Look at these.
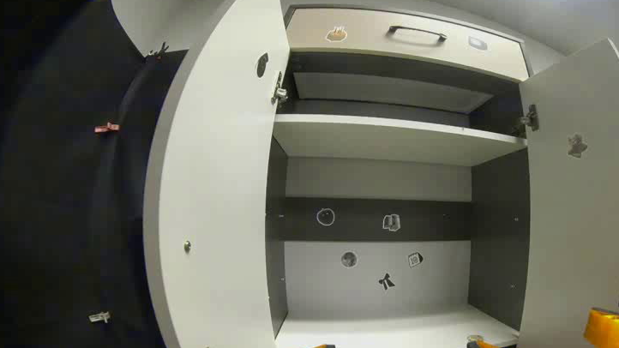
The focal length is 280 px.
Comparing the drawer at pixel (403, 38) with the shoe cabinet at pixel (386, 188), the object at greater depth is the shoe cabinet.
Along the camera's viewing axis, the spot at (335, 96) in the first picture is 0.70 meters out.
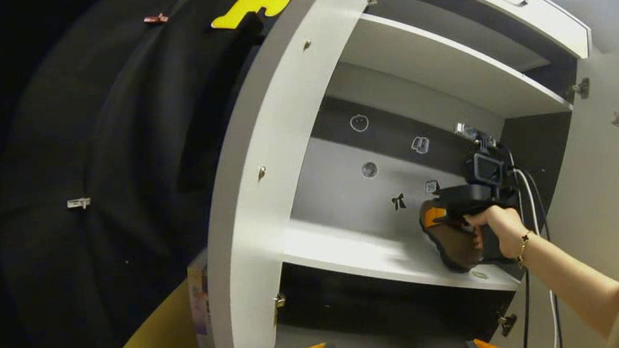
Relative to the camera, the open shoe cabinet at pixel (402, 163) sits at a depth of 0.64 meters.
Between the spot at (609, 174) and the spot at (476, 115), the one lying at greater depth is the spot at (476, 115).
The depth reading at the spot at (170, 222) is 0.84 meters.
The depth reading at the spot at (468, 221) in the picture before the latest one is 0.61 meters.
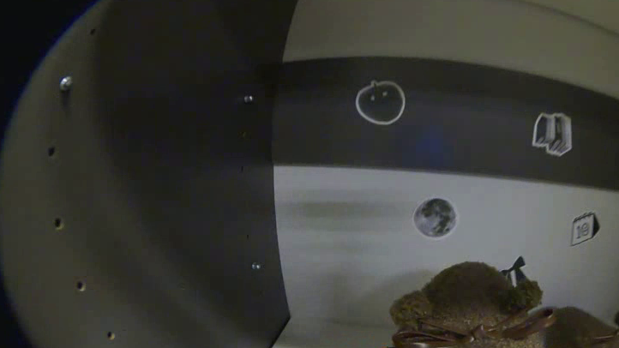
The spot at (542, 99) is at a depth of 0.17 meters.
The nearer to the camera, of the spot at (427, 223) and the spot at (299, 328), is the spot at (427, 223).
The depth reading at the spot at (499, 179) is 0.19 meters.
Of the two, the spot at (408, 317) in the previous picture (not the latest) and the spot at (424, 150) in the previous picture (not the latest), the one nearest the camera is the spot at (408, 317) in the previous picture (not the latest).
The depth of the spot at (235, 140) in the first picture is 0.29 meters.
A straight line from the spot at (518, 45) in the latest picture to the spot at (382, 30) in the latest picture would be 0.12 meters long.
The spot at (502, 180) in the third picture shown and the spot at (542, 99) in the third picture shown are 0.09 meters apart.
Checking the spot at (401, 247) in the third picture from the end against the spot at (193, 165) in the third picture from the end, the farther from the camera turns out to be the spot at (401, 247) in the third picture from the end.
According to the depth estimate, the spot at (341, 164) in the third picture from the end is 0.70 meters from the camera.
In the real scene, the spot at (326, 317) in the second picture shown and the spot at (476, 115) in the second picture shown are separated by 0.67 meters, point to point.
